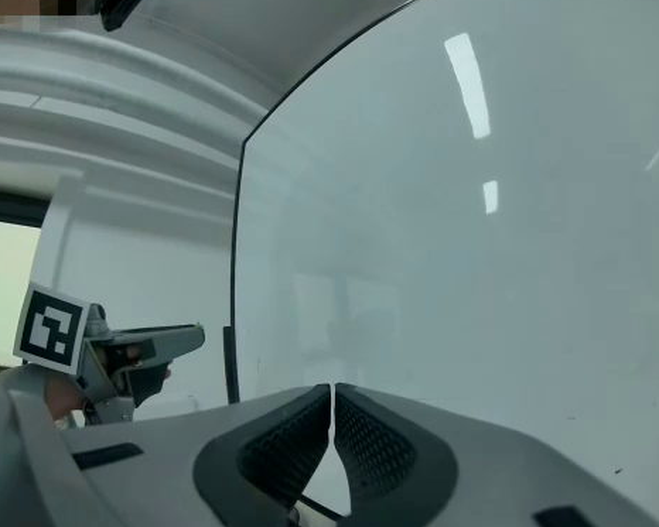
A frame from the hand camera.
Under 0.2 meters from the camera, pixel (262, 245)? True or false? False
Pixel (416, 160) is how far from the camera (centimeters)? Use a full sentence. Pixel (416, 160) is at a depth of 22.3 centimeters.
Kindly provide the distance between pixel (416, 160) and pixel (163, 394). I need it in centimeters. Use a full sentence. The estimated distance from pixel (163, 394) to pixel (416, 160) is 114.8 centimeters.
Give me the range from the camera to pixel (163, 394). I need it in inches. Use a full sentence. The z-distance from the camera to pixel (163, 394) is 27.0 inches.
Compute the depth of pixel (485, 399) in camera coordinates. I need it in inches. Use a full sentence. The camera sees pixel (485, 399) at a depth of 5.4 inches.
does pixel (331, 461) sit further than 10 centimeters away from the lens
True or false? True
